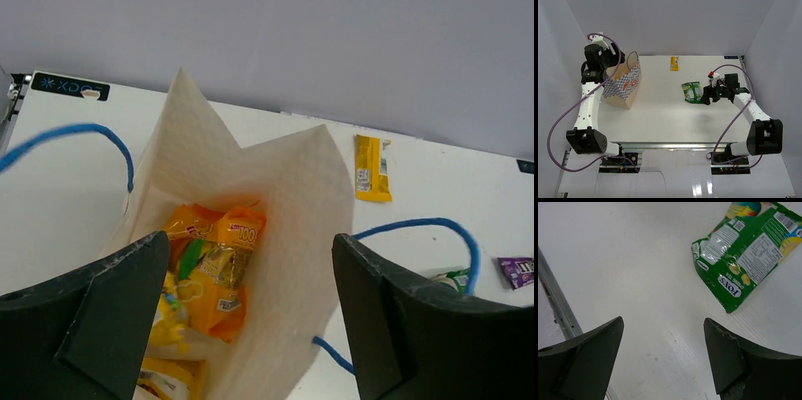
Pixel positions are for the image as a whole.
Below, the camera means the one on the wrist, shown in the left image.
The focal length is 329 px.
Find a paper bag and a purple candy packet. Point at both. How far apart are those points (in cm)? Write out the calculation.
Paper bag: at (284, 192), depth ≈ 34.4 cm
Purple candy packet: at (519, 270), depth ≈ 60.1 cm
Difference across the image ≈ 47.6 cm
Depth difference = 60.1 − 34.4 = 25.7 cm
Total distance = √(difference across the image² + depth difference²) = √(47.6² + 25.7²) = 54.1 cm
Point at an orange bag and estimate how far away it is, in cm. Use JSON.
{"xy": [232, 259], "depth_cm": 38.0}
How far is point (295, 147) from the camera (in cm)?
28.9
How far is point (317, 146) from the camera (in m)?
0.274
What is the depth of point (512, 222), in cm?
66.6
